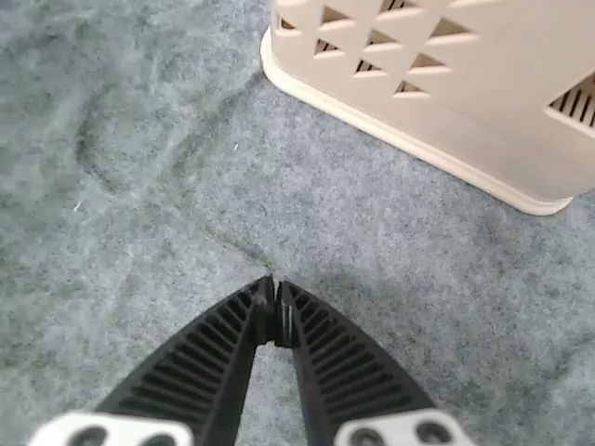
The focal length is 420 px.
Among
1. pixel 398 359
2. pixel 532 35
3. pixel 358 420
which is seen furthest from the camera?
pixel 398 359

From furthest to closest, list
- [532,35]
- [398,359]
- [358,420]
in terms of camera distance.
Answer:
[398,359] → [532,35] → [358,420]

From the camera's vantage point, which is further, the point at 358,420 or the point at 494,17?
the point at 494,17

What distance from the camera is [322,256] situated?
0.160 meters

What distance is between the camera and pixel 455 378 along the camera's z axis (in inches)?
6.09

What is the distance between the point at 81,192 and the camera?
15.7 centimetres

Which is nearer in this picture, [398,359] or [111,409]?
[111,409]

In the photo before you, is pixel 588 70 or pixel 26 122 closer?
pixel 588 70

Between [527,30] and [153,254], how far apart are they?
13.2 cm

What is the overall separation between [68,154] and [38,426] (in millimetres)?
94

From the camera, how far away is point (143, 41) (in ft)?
0.561

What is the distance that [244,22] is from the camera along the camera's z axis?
17.6cm

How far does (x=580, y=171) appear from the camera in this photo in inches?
5.25

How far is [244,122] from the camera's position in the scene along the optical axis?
0.168 meters

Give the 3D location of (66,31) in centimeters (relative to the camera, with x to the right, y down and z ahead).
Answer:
(-9.1, -7.5, 16.9)

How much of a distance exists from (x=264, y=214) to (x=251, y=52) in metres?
0.068

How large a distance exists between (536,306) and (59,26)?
217 mm

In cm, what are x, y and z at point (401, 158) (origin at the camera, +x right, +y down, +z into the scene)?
(4.3, -2.4, 17.0)

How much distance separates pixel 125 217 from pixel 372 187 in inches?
3.73

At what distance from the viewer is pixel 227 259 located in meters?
0.156

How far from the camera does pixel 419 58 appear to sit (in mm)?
123

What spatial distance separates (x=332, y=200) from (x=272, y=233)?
0.027 m

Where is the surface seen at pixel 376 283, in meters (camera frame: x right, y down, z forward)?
(0.032, 0.025, 0.159)
